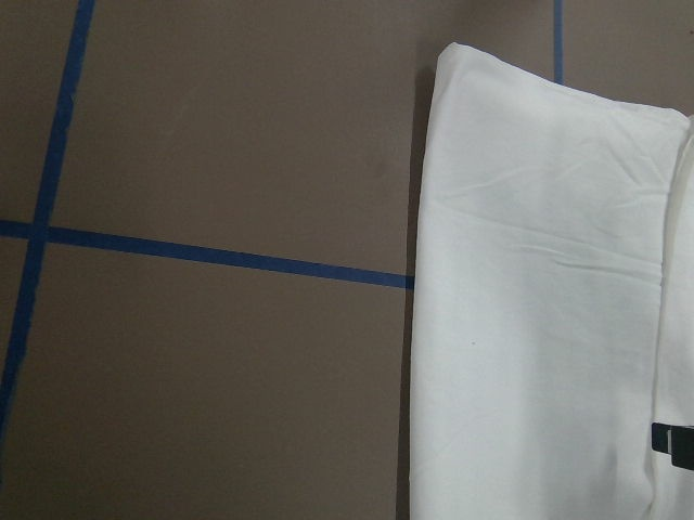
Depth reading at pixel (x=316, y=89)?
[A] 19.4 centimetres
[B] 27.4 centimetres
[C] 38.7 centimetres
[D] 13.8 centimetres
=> C
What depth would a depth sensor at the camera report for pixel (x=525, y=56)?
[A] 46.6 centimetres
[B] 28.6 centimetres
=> A
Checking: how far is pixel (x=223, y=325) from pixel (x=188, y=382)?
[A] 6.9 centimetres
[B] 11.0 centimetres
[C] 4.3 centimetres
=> C
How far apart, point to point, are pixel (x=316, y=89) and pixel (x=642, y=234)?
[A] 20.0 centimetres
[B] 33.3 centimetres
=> B
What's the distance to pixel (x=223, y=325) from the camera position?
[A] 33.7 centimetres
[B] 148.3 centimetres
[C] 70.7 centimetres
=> A
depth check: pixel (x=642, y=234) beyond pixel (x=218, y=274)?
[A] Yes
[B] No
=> A
